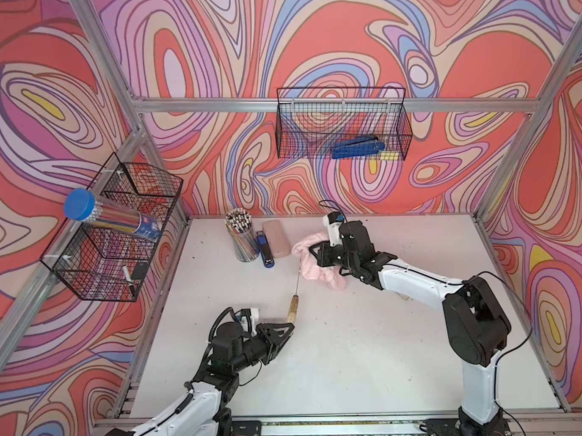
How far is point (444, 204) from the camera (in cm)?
124.0
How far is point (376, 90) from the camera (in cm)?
91.2
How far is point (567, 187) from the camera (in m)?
0.823
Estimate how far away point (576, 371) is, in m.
0.814
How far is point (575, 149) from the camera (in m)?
0.802
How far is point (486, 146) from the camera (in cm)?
104.3
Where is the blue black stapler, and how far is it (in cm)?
(264, 247), 108.2 cm
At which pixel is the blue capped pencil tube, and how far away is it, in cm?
(81, 204), 63.4 cm
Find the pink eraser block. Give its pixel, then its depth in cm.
(279, 248), 110.2 cm
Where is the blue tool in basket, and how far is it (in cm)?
(371, 146), 87.4 cm
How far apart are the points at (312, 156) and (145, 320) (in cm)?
77.3
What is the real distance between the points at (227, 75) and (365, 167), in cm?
52.6
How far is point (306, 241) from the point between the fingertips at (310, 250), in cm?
3.4
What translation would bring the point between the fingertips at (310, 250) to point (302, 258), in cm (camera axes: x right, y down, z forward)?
-2.2, 2.4, -1.3
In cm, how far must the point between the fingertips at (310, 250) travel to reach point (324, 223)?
10.8
